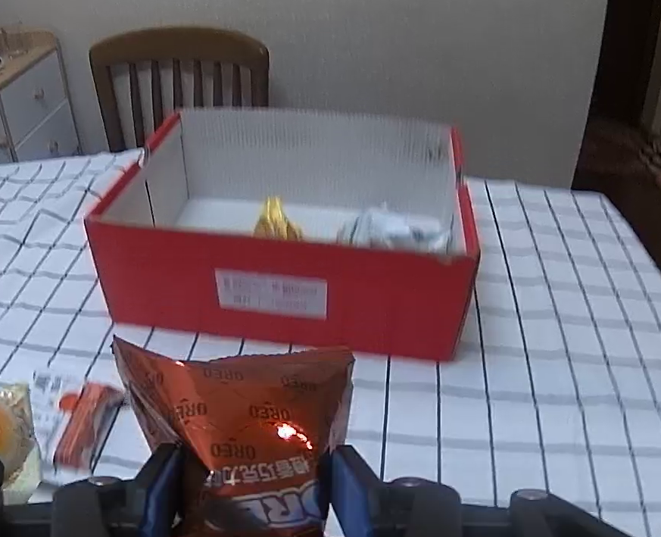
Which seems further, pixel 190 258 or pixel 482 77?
pixel 482 77

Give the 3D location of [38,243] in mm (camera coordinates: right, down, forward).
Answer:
(-301, -31, 532)

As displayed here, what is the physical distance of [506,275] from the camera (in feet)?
1.683

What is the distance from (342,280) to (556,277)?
0.252 m

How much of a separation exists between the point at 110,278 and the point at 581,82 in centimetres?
121.0

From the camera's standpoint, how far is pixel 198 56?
45.18 inches

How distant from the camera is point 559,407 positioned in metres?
0.390

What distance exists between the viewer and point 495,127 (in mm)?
1301

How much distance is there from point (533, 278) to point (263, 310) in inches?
10.39

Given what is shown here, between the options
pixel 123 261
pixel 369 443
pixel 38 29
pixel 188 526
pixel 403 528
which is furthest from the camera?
pixel 38 29

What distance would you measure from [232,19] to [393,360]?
991 millimetres

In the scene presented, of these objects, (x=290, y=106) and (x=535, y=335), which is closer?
(x=535, y=335)

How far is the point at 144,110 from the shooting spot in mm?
1264

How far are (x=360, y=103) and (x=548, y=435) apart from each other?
40.82 inches

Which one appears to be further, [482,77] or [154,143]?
[482,77]

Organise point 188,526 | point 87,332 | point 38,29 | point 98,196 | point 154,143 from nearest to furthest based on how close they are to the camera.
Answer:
1. point 188,526
2. point 87,332
3. point 154,143
4. point 98,196
5. point 38,29

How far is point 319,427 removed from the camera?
128mm

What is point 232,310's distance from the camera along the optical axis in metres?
0.412

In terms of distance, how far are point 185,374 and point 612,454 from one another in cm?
34.5

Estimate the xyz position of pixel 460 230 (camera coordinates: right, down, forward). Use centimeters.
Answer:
(9.4, -2.8, 40.1)

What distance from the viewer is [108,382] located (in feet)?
1.283

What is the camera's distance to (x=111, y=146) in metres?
1.300

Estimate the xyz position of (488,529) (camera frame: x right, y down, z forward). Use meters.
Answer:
(0.027, 0.042, 0.084)
